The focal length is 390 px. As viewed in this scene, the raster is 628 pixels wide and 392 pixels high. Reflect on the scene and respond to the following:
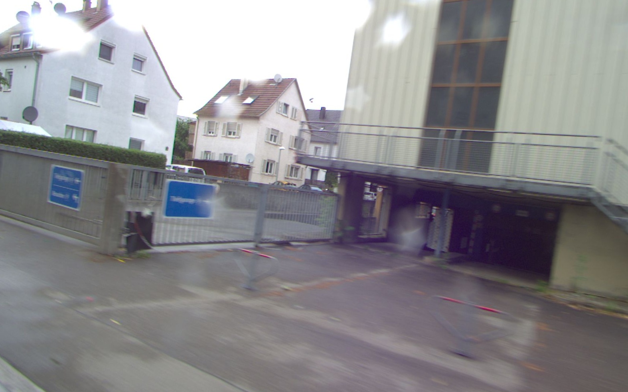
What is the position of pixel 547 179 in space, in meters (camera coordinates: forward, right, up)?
(9.34, 5.72, 0.39)

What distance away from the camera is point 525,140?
9.71m

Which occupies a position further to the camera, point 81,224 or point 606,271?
point 606,271

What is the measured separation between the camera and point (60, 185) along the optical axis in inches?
306

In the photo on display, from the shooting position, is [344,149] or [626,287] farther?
[344,149]

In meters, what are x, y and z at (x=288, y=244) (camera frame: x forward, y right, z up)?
(10.72, -0.69, -1.28)

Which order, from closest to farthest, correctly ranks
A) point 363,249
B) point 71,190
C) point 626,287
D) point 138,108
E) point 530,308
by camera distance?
point 530,308
point 71,190
point 626,287
point 363,249
point 138,108

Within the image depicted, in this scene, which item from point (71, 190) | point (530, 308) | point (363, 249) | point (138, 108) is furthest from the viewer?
point (138, 108)

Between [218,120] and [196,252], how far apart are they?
32.1 metres

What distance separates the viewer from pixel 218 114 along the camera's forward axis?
125 feet

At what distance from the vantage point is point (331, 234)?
12.6 metres

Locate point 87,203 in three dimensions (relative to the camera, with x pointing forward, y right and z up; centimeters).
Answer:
(725, -403, -13)

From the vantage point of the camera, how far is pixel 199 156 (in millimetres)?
39552

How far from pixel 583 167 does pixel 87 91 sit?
27.2m

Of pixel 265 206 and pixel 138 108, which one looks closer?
pixel 265 206

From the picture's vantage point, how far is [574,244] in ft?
29.7

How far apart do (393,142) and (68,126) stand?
73.6 feet

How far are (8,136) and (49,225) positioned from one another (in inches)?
465

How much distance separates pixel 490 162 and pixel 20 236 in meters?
10.5

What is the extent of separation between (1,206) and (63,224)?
9.21 feet

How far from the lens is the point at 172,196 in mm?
7665

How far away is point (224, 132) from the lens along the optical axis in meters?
37.7

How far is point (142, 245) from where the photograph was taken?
723cm
